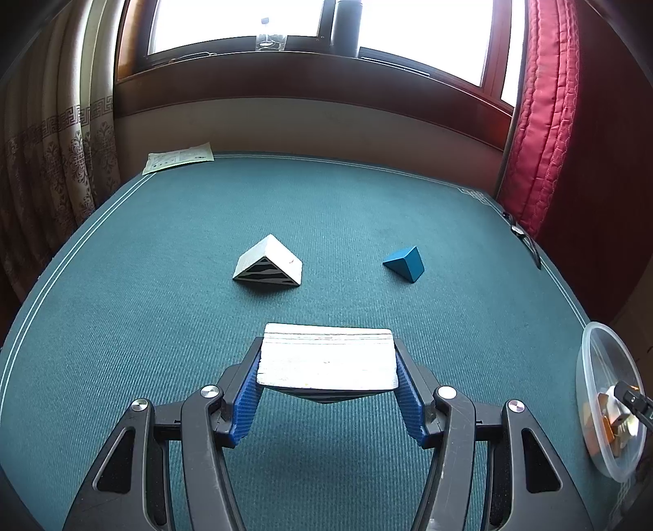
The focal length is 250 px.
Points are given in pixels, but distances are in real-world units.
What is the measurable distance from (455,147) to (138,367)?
0.69 meters

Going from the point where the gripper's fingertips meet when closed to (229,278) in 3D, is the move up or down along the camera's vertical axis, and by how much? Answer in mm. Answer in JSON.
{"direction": "up", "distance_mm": 34}

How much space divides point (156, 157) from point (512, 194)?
2.580 feet

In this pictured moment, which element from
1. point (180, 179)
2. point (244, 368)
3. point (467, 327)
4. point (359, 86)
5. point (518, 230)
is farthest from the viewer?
point (359, 86)

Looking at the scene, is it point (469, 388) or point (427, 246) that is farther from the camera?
point (427, 246)

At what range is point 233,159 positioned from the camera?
0.42 m

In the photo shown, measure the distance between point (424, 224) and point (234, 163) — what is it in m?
0.34

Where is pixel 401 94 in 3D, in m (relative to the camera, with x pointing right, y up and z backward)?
(0.165, 0.400, -0.428)

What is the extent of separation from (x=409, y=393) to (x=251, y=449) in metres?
0.10

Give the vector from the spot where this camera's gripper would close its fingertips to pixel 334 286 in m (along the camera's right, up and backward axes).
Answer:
(0.007, 0.027, -0.085)

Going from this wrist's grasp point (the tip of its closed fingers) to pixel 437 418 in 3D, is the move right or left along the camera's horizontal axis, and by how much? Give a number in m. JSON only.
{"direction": "right", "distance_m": 0.036}

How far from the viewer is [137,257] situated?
203mm

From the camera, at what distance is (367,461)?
0.12 m

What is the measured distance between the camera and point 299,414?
133 mm

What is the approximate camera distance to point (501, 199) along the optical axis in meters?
0.48

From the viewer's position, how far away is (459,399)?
6.9cm

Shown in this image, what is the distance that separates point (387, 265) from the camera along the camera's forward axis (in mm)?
242

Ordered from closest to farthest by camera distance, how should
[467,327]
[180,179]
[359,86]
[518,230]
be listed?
[467,327]
[180,179]
[518,230]
[359,86]

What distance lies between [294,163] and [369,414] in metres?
0.42

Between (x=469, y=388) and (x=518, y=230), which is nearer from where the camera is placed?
(x=469, y=388)

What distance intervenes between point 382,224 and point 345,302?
0.15 metres

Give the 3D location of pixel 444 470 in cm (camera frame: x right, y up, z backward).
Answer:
(2.9, -4.7, -4.3)

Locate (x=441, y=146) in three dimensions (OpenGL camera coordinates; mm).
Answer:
(275, 313, -499)

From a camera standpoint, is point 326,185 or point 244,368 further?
point 326,185

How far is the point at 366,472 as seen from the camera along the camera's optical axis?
10.9 centimetres

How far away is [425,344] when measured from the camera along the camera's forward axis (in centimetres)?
18.1

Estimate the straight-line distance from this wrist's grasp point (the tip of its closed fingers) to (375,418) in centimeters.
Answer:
6.1
